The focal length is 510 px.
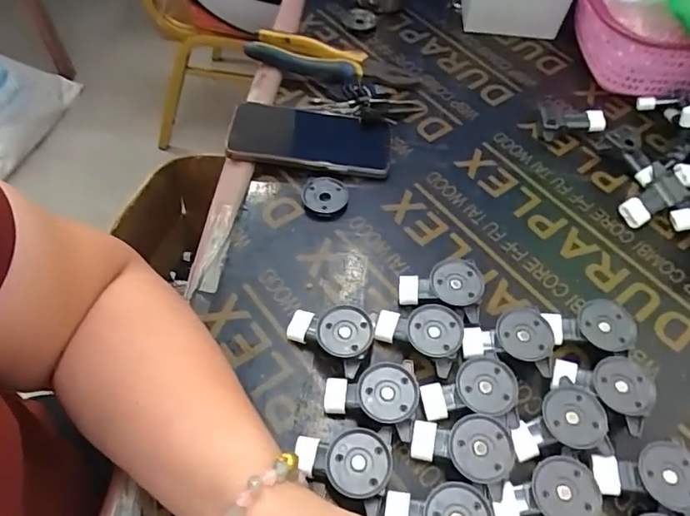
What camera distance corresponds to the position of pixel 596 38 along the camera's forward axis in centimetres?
59.0

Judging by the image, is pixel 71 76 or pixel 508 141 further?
pixel 71 76

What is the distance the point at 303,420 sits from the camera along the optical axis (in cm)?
37.8

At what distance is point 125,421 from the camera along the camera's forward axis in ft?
1.02

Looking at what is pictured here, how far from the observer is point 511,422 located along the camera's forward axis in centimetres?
36.0

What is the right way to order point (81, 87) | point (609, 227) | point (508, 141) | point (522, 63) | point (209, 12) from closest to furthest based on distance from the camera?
point (609, 227) → point (508, 141) → point (522, 63) → point (209, 12) → point (81, 87)

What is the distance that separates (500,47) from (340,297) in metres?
0.40

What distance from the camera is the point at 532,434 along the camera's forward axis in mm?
362

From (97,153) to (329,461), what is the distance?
143.4cm

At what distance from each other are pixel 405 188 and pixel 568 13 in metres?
0.33

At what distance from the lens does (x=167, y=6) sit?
1.14 meters

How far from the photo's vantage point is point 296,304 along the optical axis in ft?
1.41

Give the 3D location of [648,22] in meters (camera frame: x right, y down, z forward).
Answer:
(0.329, -0.256, 0.553)

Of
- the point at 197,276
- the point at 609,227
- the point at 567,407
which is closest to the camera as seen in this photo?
the point at 567,407

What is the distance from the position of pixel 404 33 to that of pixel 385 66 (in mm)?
84

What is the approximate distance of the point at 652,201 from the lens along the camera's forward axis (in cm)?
48.4

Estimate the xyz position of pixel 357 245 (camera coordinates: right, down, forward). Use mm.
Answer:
(12, -11, 462)

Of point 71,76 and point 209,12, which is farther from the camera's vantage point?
point 71,76

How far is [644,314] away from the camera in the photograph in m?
0.44

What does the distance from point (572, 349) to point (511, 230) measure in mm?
124

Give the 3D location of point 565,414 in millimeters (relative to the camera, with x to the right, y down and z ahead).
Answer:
(156, 111, 360)

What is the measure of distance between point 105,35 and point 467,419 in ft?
4.88

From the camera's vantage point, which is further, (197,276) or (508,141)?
(508,141)
